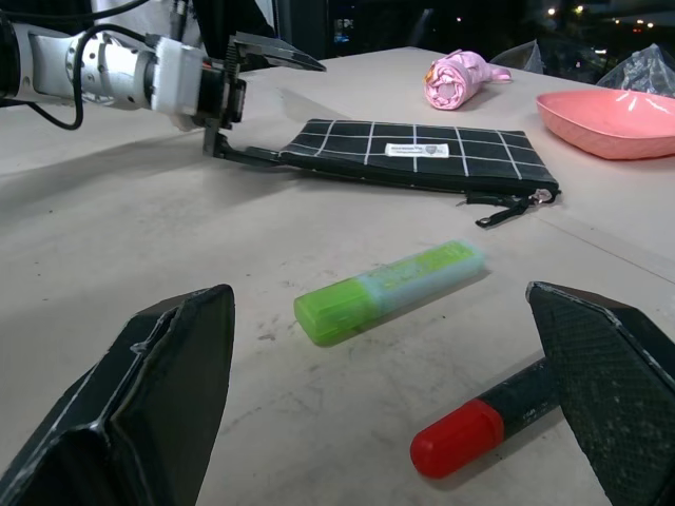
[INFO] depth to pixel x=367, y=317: 0.211 m.
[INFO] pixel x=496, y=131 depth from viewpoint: 0.409 m.
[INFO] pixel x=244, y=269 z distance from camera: 0.255 m.
